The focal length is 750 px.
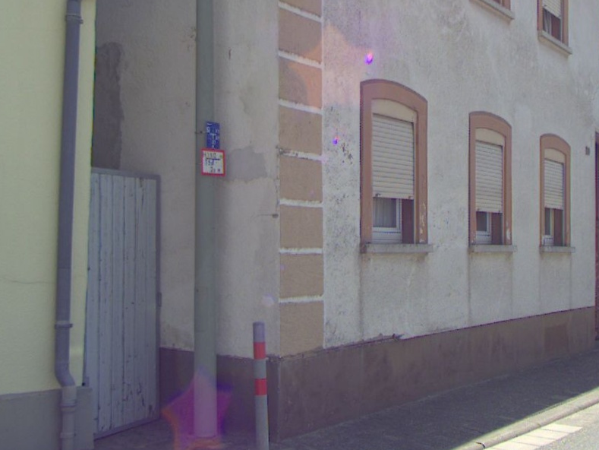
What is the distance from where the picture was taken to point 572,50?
1126 centimetres

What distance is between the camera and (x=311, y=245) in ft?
19.9

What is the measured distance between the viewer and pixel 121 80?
6.59 meters

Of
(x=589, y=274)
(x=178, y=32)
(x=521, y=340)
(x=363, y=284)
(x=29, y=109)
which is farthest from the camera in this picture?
(x=589, y=274)

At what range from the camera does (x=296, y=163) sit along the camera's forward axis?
5948 mm

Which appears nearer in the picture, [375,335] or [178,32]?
[178,32]

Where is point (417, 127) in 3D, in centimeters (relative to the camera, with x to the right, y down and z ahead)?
(117, -94, 746)

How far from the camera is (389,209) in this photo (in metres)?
7.44

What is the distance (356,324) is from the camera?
6673 millimetres

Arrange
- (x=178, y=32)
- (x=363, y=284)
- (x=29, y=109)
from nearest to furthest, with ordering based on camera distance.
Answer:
(x=29, y=109) < (x=178, y=32) < (x=363, y=284)

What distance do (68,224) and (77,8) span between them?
1.53 meters

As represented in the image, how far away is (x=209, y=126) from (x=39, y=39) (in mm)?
1382

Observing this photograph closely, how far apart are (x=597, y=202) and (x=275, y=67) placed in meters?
9.06

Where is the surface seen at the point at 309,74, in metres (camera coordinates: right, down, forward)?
(0.08, -1.18, 6.07)

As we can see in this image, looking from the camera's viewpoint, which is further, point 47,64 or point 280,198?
point 280,198

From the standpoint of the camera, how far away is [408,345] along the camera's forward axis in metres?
7.36

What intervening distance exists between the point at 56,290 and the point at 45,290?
0.25ft

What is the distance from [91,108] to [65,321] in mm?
2135

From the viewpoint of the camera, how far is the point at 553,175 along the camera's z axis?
10.6 metres

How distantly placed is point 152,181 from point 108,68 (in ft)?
3.77

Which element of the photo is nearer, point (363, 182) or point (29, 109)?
point (29, 109)

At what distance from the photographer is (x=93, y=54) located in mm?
6694

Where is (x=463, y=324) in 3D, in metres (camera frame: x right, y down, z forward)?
(1.80, 1.05, 8.24)
